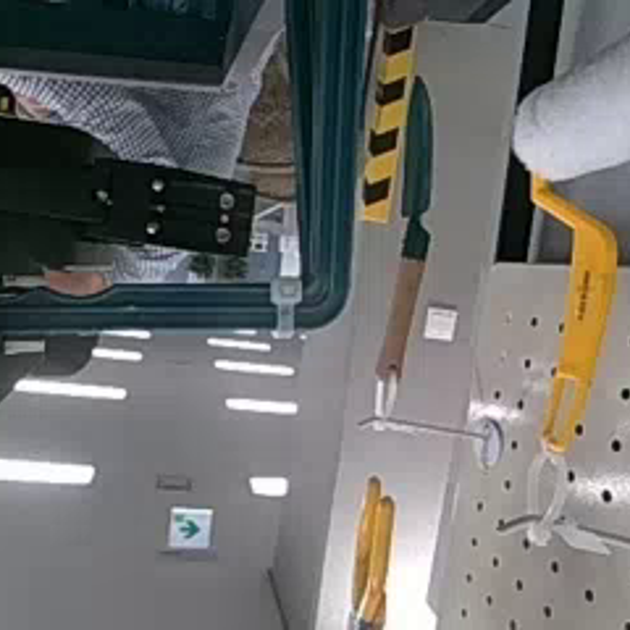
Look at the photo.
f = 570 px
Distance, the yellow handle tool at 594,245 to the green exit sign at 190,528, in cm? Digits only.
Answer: 350.2
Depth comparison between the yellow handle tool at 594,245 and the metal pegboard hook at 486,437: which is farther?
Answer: metal pegboard hook
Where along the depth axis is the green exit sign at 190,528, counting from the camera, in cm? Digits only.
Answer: 342.5
